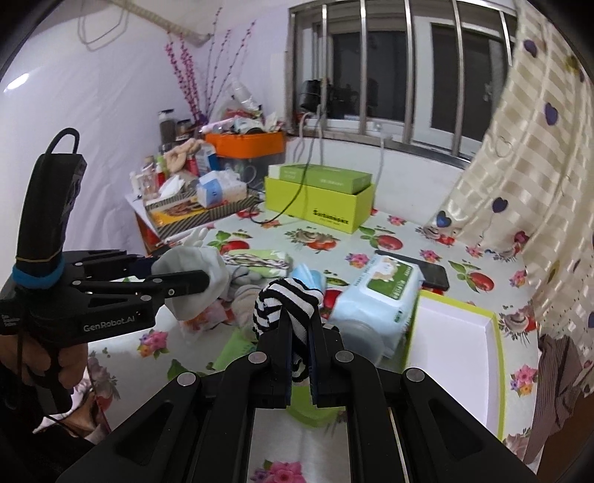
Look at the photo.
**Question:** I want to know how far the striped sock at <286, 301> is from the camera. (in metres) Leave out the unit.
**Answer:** 0.116

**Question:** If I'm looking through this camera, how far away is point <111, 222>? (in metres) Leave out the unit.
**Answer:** 0.890

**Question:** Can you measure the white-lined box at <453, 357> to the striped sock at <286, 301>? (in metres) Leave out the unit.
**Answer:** 0.287

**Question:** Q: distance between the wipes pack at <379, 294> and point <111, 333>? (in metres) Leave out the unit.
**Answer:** 0.275

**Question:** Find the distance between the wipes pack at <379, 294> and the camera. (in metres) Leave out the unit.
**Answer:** 0.272

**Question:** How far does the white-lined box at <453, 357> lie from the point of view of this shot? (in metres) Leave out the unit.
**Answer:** 0.242

